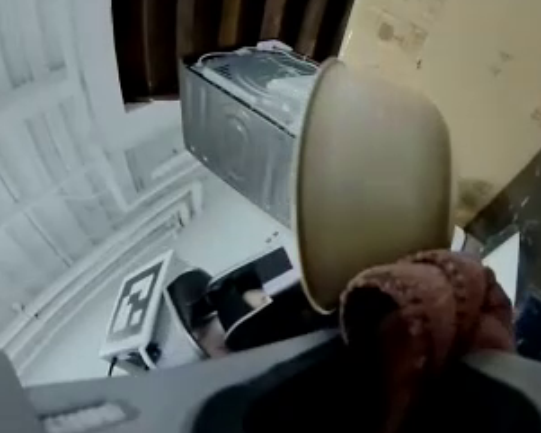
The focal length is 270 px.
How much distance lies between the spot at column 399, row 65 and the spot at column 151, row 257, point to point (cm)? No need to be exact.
~286 cm
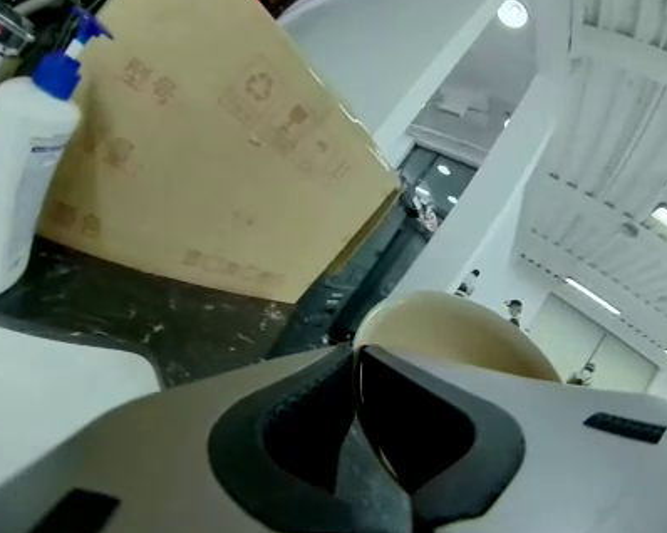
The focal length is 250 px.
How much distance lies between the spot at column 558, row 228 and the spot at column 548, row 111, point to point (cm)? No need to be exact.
~286 cm
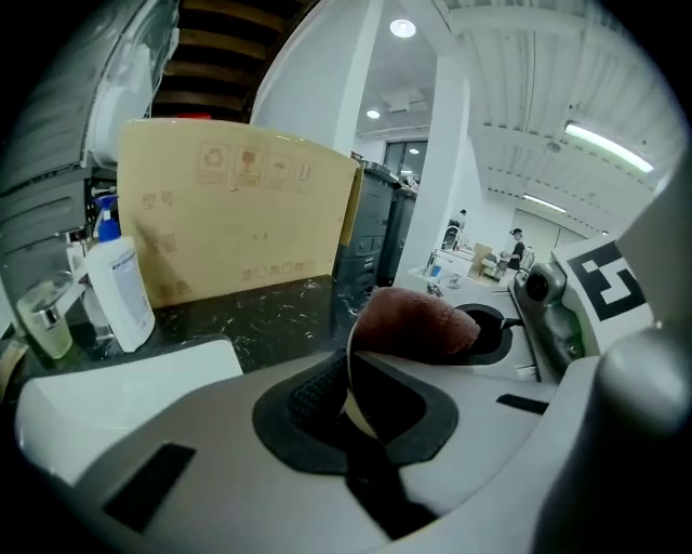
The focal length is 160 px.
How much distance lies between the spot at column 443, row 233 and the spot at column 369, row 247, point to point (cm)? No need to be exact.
~63 cm
